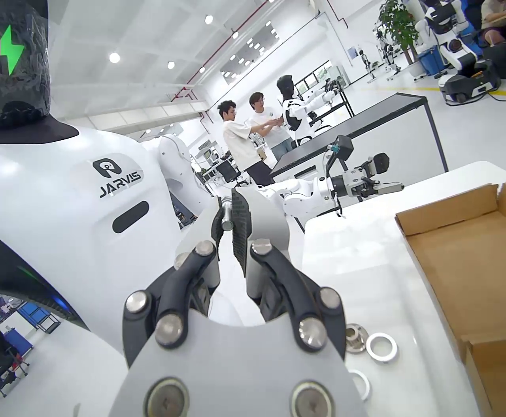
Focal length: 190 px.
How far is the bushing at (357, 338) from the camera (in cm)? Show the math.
Real span: about 5.0 cm
Opposite edges: (357, 324), (357, 353)
Span in pixels = 353 - 324 = 29 px
Distance = focal length * real span / span in pixels = 190 * 5.0 / 29 = 32.8 cm
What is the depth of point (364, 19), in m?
4.38
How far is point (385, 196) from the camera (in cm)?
64.8
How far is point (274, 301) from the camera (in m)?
0.08
